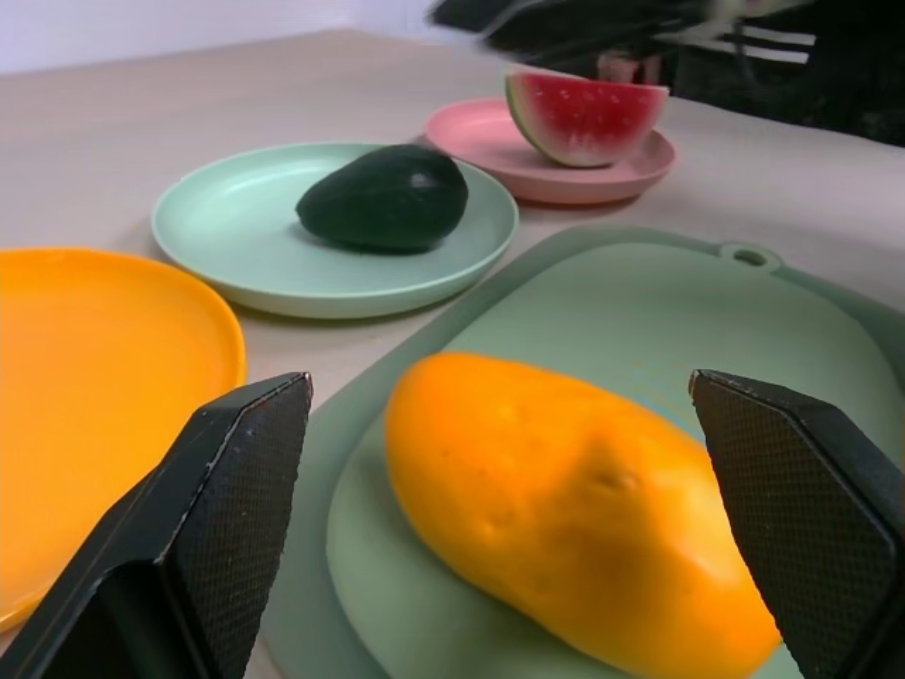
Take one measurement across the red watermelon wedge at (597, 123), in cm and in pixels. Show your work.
Actual size ≈ 10.2 cm
Edges: (511, 113), (653, 131)
Apparent size = √((653 - 511)² + (131 - 113)²) = 143 px
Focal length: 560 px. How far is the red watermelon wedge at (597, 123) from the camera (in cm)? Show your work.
Distance = focal length · actual size / apparent size = 560 · 10.2 / 143 = 39.9 cm
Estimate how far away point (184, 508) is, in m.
0.06
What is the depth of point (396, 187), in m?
0.27
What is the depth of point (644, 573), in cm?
10.7
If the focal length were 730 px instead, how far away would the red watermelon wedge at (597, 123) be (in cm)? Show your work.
Distance = focal length · actual size / apparent size = 730 · 10.2 / 143 = 52.1 cm
